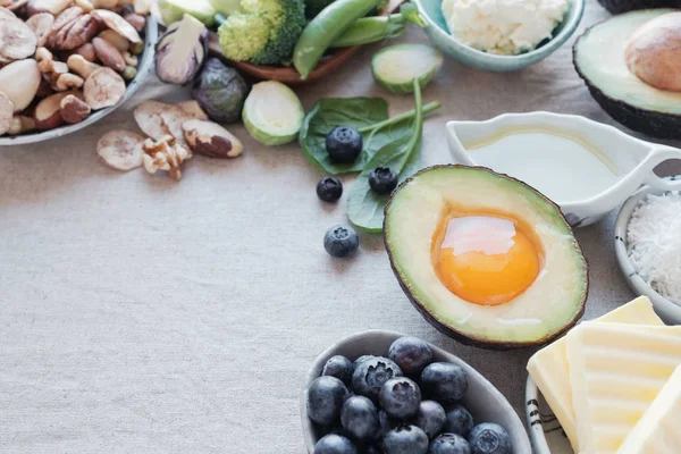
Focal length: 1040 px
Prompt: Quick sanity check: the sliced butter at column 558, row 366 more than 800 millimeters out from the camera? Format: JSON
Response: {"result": false}

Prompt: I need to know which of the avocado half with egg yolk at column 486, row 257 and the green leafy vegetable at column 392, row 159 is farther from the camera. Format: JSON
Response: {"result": "green leafy vegetable"}

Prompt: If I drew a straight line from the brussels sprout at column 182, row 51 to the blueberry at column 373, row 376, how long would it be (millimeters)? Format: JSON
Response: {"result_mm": 213}

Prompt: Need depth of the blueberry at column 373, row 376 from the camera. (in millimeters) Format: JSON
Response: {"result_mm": 373}

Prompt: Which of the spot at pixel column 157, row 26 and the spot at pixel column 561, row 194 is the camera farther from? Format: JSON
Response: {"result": "spot at pixel column 157, row 26"}

